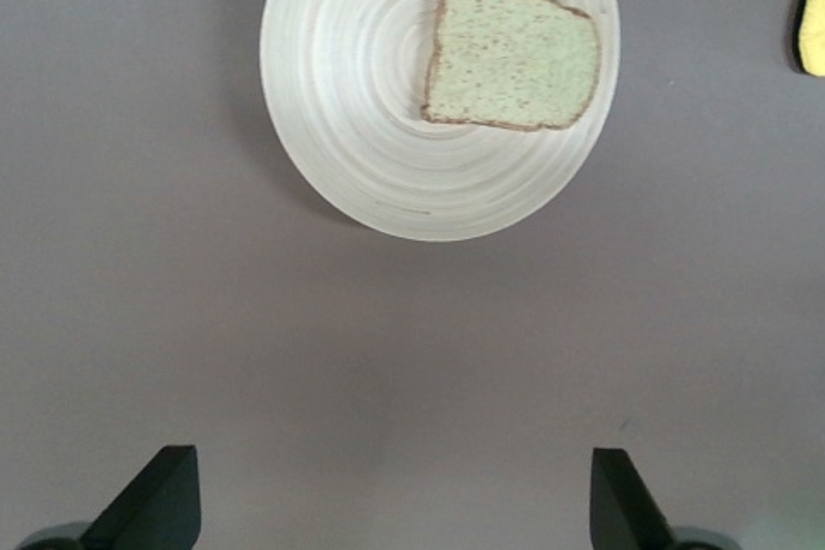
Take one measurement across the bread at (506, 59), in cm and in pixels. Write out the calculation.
Actual size ~ 14.1 cm
Edge pixels: (434, 48), (597, 74)
Size in the image = sqrt((597 - 434)**2 + (74 - 48)**2) = 165 px
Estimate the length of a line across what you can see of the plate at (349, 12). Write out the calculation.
Actual size ~ 29.7 cm
Edge pixels: (260, 46), (617, 46)
Size in the image = 617 - 260 = 357 px
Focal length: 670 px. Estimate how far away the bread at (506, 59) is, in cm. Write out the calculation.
Distance from the camera = focal length * actual size / size in the image = 670 * 14.1 / 165 = 57.3 cm
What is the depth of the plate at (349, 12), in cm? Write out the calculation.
Distance from the camera = focal length * actual size / size in the image = 670 * 29.7 / 357 = 55.7 cm
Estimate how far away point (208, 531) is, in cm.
63.2
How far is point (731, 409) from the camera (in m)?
0.801
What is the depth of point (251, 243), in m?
0.571
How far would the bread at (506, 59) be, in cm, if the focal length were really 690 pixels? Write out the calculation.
Distance from the camera = focal length * actual size / size in the image = 690 * 14.1 / 165 = 59.0 cm
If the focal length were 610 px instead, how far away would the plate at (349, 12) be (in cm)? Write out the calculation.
Distance from the camera = focal length * actual size / size in the image = 610 * 29.7 / 357 = 50.7 cm
